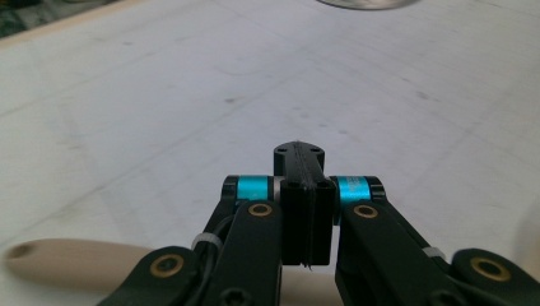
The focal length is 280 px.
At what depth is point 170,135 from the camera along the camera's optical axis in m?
0.20

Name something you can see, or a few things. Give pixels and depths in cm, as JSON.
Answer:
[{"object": "wooden ladle", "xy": [70, 263], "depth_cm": 12.1}]

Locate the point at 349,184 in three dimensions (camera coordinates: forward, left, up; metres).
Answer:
(0.079, -0.023, -0.009)

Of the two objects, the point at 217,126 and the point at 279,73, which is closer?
the point at 217,126

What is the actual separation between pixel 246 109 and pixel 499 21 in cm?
27.3

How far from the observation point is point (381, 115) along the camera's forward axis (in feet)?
0.64

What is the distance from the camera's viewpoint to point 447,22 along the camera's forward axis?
0.907ft

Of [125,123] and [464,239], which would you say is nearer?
[464,239]

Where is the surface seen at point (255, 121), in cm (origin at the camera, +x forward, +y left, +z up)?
(20.0, 1.1, 2.2)

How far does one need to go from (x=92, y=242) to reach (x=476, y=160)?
226 millimetres

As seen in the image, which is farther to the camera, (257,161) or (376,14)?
(376,14)

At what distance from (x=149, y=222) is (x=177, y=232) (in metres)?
0.02

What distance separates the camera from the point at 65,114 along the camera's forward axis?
8.58 inches

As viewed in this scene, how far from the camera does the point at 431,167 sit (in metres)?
0.17

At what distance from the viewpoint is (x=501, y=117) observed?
188 mm

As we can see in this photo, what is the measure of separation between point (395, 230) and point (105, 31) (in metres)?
0.36

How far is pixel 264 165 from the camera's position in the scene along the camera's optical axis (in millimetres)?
174

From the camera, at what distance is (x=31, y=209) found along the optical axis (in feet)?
0.53
